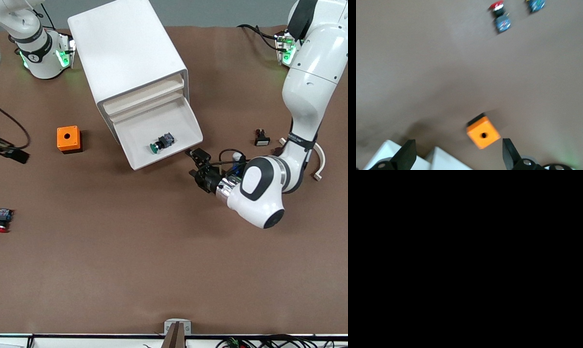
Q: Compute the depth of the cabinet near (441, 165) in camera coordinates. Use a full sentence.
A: The distance between the camera and the cabinet near (441, 165) comes out to 45.2 centimeters.
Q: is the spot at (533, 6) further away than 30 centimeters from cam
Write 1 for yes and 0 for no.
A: 1
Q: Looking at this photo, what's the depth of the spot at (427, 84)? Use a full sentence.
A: The camera depth at the spot at (427, 84) is 46.9 centimeters.
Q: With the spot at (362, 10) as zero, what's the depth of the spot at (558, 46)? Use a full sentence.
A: The spot at (558, 46) is more remote from the camera than the spot at (362, 10) by 6.4 centimeters.
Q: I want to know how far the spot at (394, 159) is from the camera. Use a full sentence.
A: The distance between the lens and the spot at (394, 159) is 11.2 centimeters.
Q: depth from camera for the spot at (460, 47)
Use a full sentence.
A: The spot at (460, 47) has a depth from the camera of 44.8 centimeters.
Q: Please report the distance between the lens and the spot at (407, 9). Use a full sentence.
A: The range from the camera to the spot at (407, 9) is 41.3 centimeters.
